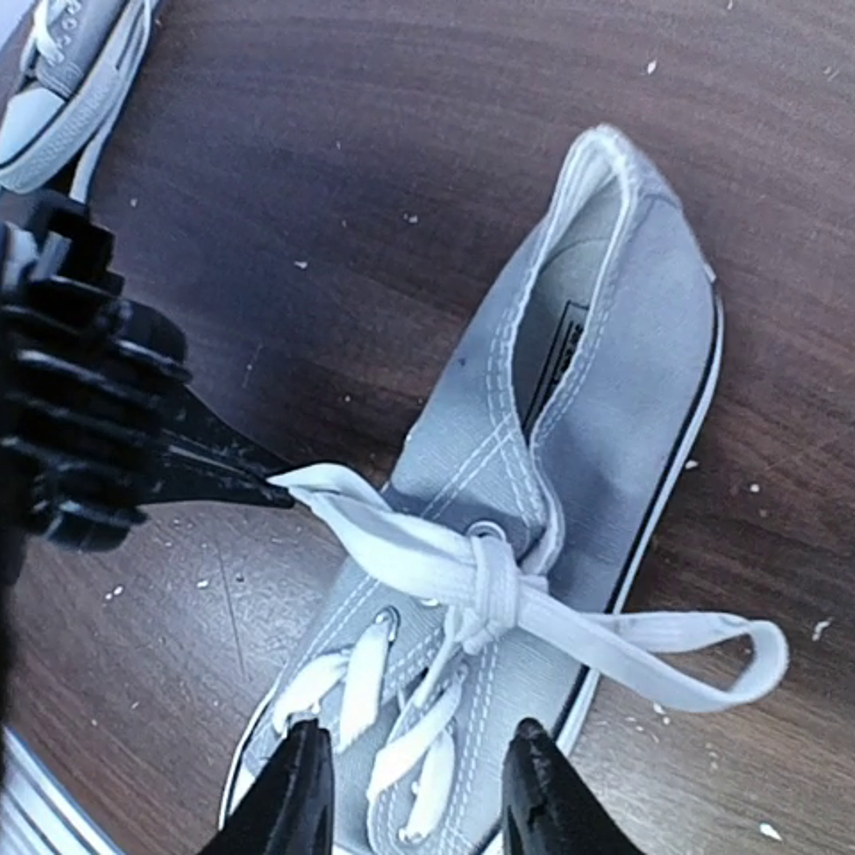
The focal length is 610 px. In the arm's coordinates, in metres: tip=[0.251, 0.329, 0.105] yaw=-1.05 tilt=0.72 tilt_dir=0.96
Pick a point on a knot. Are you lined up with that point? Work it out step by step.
Knot: at (474, 624)
Spot straight below the gripper: (494, 683)
Offset right in the image ≈ 0.002 m
Offset up in the image ≈ 0.018 m
Image right, in the arm's axes = (cos(yaw), sin(yaw)) = (cos(-1.05), sin(-1.05)) = (0.498, -0.867)
Image up, in the arm's axes = (-sin(yaw), cos(yaw)) = (0.867, 0.498)
Move = offset right × image right + offset up × image up = 0.002 × (0.498, -0.867) + 0.018 × (0.867, 0.498) = (0.017, 0.007) m
New position = tip + move = (0.251, 0.329) + (0.017, 0.007) = (0.268, 0.336) m
Length of the move = √(0.017² + 0.007²) = 0.018 m
Lined up (within 0.02 m)? 0.018 < 0.02, so yes
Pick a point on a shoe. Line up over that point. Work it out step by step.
Shoe: at (82, 54)
Spot straight below the gripper: (494, 683)
Offset right in the image ≈ -0.219 m
Offset up in the image ≈ 0.312 m
Image right, in the arm's axes = (cos(yaw), sin(yaw)) = (cos(-1.05), sin(-1.05)) = (0.498, -0.867)
Image up, in the arm's axes = (-sin(yaw), cos(yaw)) = (0.867, 0.498)
Move = offset right × image right + offset up × image up = -0.219 × (0.498, -0.867) + 0.312 × (0.867, 0.498) = (0.161, 0.345) m
New position = tip + move = (0.251, 0.329) + (0.161, 0.345) = (0.412, 0.674) m
Length of the move = √(0.161² + 0.345²) = 0.381 m
Lined up to begin with (within 0.02 m)? 0.381 ≥ 0.02, so no
